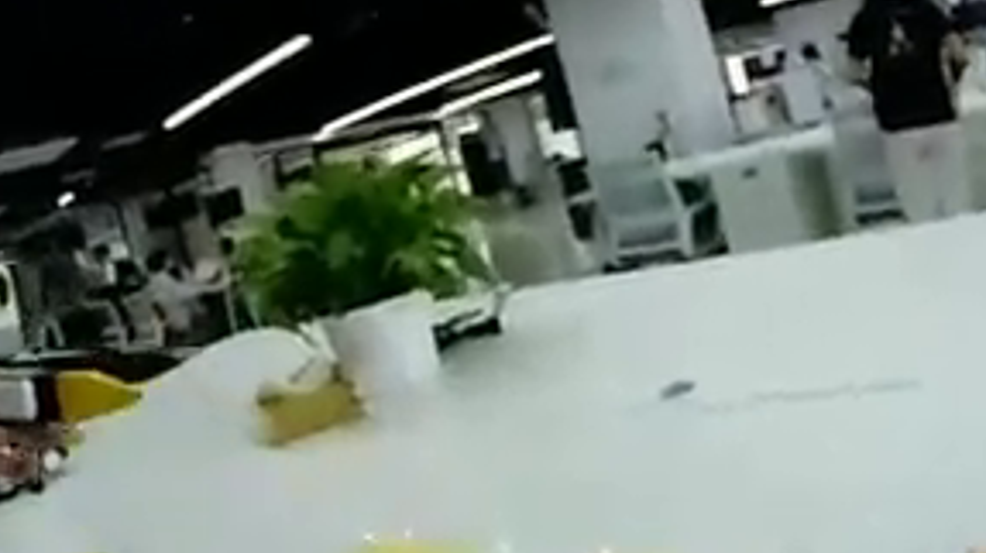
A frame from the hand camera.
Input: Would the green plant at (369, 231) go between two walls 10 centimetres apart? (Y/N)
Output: N
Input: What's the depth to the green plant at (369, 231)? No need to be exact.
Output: ~92 centimetres
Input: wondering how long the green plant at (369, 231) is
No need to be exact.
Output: ~35 centimetres
